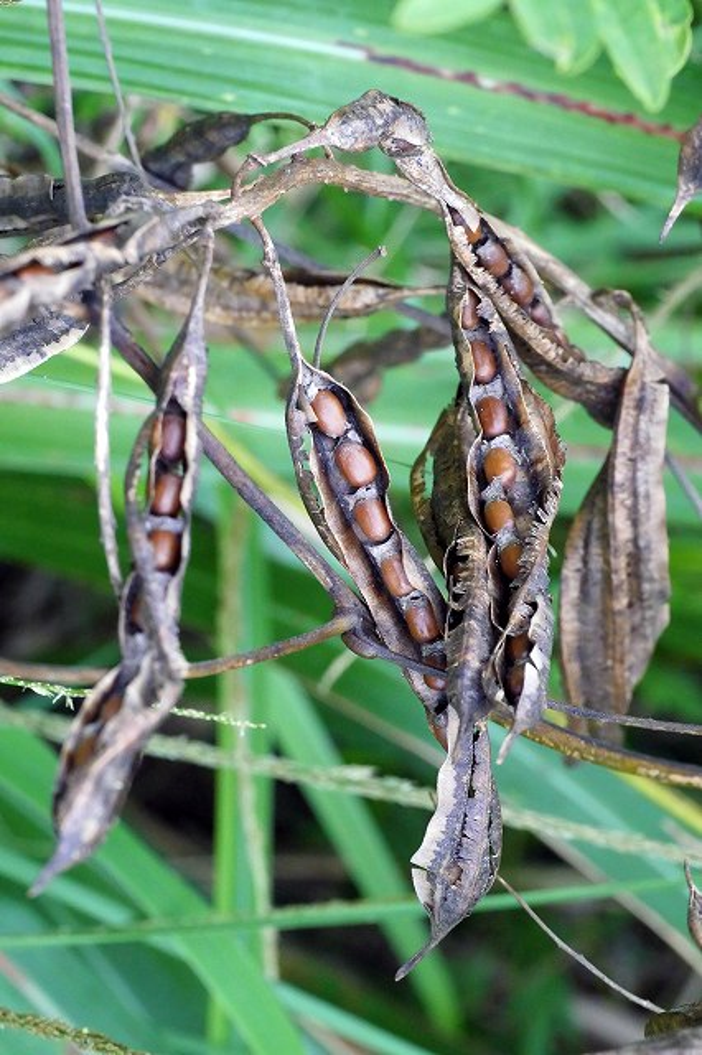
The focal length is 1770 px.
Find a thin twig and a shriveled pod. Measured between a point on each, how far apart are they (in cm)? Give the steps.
Thin twig: pixel (106, 442), depth ≈ 18.5 cm
Shriveled pod: pixel (139, 614), depth ≈ 18.2 cm
Difference across the image ≈ 1.8 cm
Depth difference = 18.5 - 18.2 = 0.3 cm
Total distance = √(difference across the image² + depth difference²) = √(1.8² + 0.3²) = 1.8 cm
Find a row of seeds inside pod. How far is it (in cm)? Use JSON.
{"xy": [498, 468], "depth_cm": 20.8}
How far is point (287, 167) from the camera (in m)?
0.199
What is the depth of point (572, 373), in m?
0.238
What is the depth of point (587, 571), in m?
0.247
